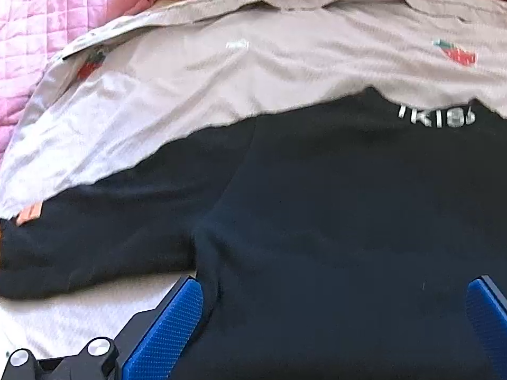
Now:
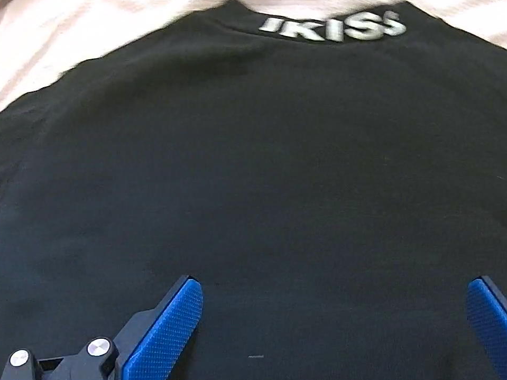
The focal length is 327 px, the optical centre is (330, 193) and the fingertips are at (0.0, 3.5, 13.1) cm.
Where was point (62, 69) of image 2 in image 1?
[236, 114]
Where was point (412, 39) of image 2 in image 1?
[479, 126]
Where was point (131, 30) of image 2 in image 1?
[291, 95]
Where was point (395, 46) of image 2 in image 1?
[469, 130]
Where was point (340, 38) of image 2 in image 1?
[441, 125]
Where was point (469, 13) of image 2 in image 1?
out of view
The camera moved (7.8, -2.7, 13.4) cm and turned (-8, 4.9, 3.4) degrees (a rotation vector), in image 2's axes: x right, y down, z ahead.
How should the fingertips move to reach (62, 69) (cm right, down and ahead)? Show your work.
In image 1: (236, 114)
Lens distortion: too large to triangulate
Estimated depth ≈ 18.3 cm
Right of the camera ≈ -21.8 cm
Down from the camera ≈ -10.0 cm
Offset = (right, down, depth) - fingertips = (-21.8, -10.0, 18.3) - (0.0, 3.5, 13.1) = (-21.8, -13.5, 5.2) cm
Between the fingers? no
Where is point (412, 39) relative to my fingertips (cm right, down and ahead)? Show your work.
In image 1: (479, 126)
Lens distortion: too large to triangulate
Estimated depth ≈ 19.2 cm
Right of the camera ≈ 5.3 cm
Down from the camera ≈ -10.0 cm
Offset = (right, down, depth) - fingertips = (5.3, -10.0, 19.2) - (0.0, 3.5, 13.1) = (5.3, -13.5, 6.1) cm
Between the fingers? no
